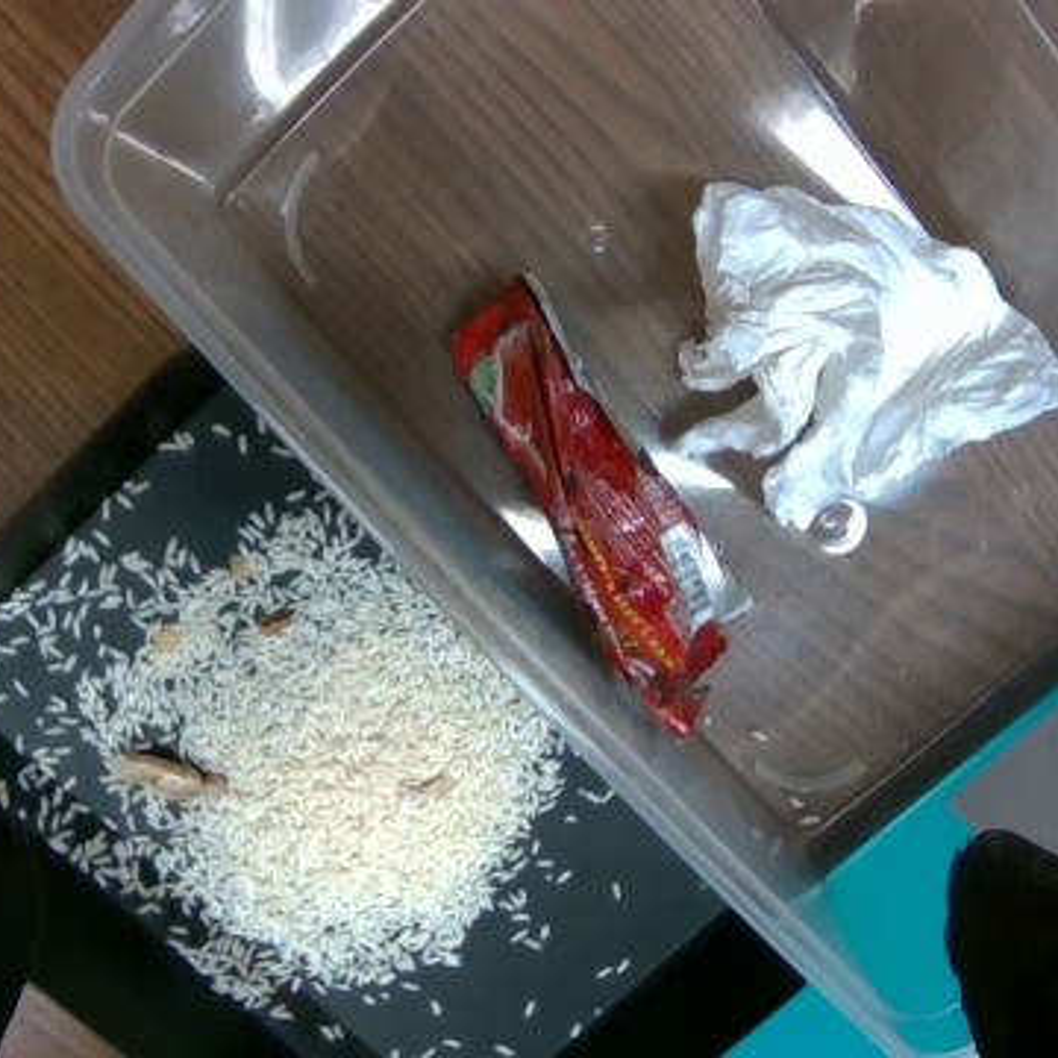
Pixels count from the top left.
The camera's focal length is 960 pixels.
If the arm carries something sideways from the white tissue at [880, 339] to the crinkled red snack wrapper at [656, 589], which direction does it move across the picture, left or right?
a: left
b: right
a
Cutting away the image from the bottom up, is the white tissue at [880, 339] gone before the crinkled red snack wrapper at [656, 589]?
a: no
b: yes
a
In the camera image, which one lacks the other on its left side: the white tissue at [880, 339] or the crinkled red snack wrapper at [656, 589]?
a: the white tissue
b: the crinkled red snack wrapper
b
